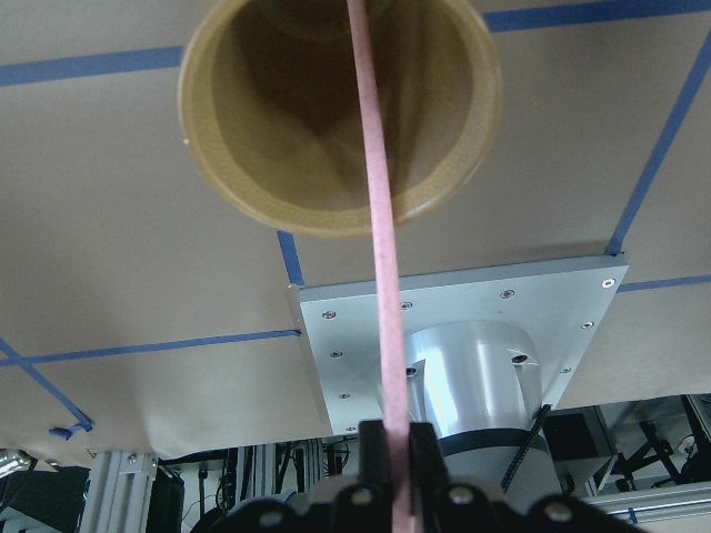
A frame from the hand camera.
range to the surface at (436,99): 0.16 metres
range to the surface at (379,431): 0.15 metres
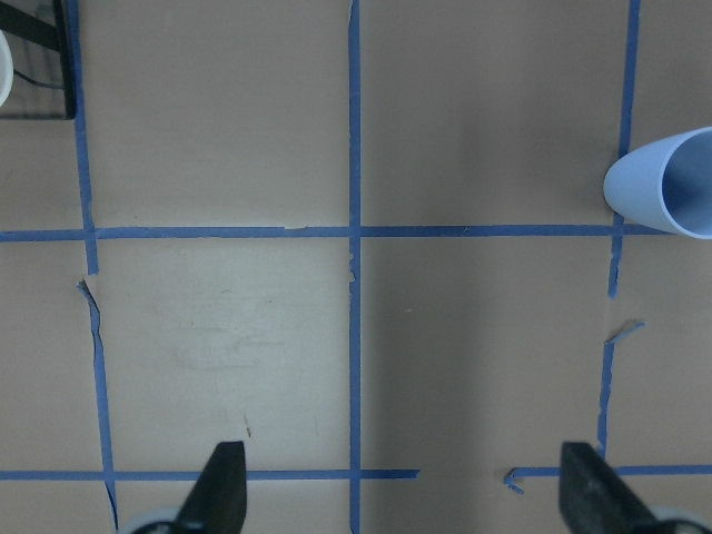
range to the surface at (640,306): 0.48 metres
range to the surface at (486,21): 0.44 metres
